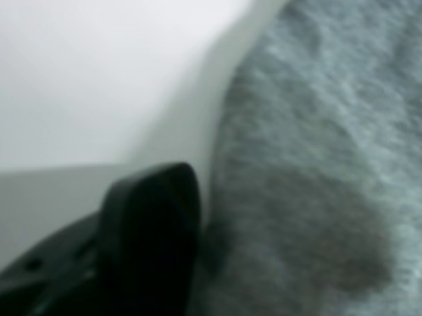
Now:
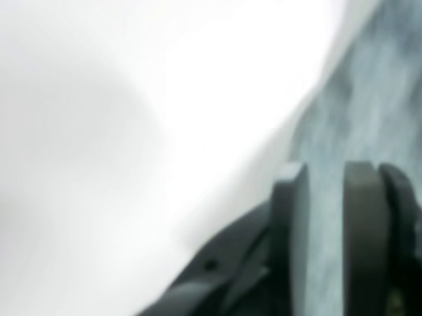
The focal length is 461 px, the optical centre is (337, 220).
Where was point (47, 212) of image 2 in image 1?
out of view
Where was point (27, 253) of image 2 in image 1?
out of view
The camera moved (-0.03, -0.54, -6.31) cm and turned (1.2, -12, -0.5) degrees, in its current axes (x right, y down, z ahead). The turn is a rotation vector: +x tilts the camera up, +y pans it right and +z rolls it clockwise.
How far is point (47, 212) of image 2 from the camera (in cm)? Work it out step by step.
In image 1: out of view, so can't triangulate
Estimated depth ≈ 16.2 cm
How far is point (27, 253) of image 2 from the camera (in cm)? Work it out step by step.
In image 1: out of view, so can't triangulate
Estimated depth ≈ 16.0 cm
